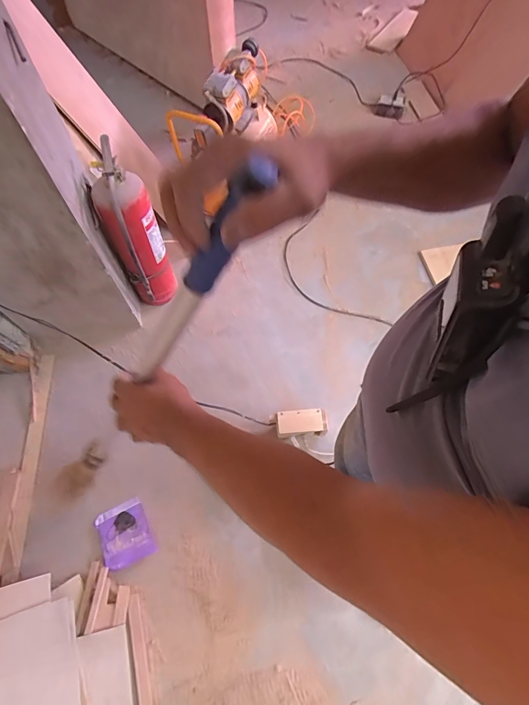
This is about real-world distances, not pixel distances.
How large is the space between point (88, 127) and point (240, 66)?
61.6cm

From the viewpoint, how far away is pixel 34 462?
1.257 meters

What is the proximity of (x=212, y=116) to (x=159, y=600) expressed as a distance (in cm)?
161.2

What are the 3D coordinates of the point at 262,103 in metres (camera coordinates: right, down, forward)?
(-0.010, -1.084, 1.668)

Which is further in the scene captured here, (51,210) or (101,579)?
(101,579)

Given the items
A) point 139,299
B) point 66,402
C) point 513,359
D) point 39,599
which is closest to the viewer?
point 513,359

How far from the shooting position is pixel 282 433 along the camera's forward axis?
1.222 m

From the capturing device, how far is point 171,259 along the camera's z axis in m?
1.409

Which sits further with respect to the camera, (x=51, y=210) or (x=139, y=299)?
(x=139, y=299)

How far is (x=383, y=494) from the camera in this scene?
0.756 feet

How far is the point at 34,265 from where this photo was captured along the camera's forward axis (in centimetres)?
111.9

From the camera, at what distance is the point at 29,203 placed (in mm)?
923

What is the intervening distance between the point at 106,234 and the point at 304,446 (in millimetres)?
955

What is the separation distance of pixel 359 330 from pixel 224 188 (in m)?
1.303

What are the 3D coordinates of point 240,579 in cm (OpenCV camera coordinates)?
(-7.6, 70.7, 119.3)

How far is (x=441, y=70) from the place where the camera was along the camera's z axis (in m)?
1.947

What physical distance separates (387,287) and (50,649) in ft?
5.498

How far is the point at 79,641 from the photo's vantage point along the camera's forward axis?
41.70 inches

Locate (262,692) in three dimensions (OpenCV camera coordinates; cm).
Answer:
(-0.6, 92.2, 104.0)

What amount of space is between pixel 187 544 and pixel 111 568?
22.9 cm

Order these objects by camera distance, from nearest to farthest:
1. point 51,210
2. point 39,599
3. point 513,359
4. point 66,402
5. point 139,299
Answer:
point 513,359 → point 51,210 → point 39,599 → point 66,402 → point 139,299

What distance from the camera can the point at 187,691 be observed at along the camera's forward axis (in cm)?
103.5

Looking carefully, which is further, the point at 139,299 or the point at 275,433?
the point at 139,299
